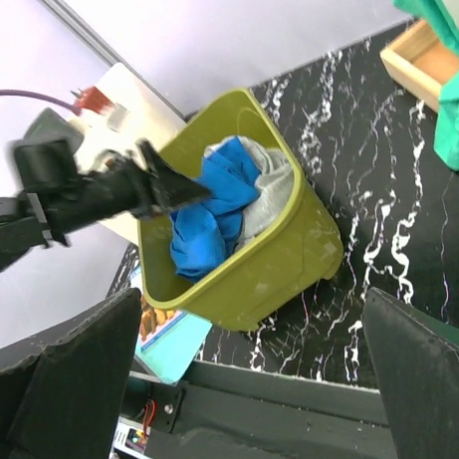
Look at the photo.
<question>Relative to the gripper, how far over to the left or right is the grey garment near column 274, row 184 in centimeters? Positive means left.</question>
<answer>-3.4</answer>
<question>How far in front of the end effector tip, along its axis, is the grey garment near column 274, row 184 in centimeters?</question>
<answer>34.8</answer>
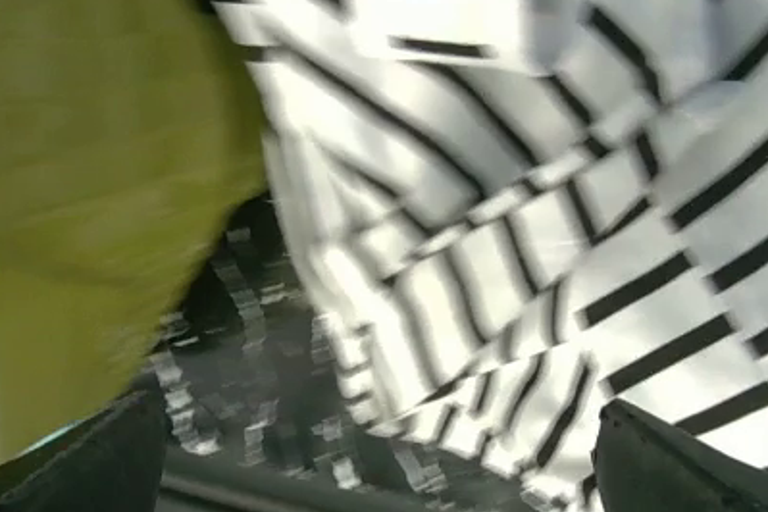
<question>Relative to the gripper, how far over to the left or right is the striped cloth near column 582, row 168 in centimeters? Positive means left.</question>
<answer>-4.8</answer>
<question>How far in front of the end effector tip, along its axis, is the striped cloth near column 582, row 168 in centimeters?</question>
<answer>5.7</answer>
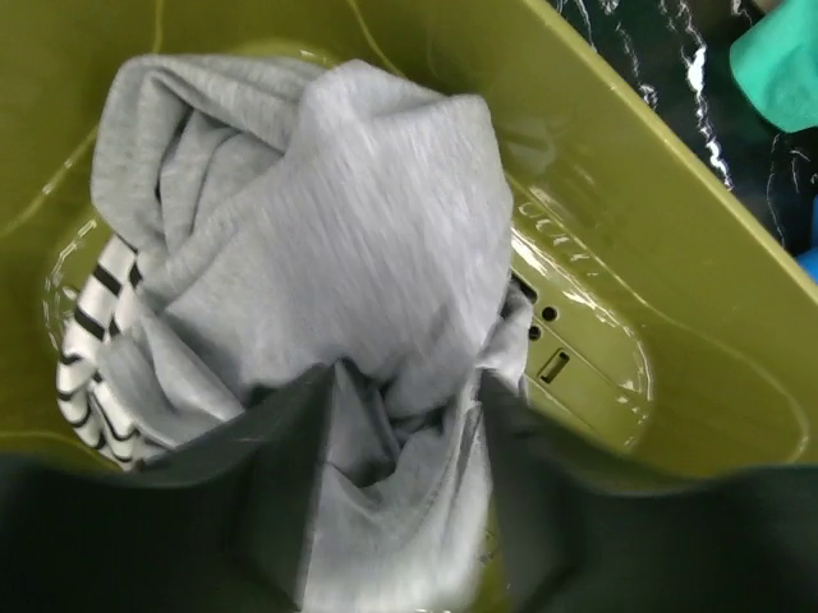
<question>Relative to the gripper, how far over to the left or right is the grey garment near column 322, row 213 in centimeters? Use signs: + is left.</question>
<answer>2.6</answer>
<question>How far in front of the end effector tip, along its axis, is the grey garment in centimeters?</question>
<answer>4.1</answer>
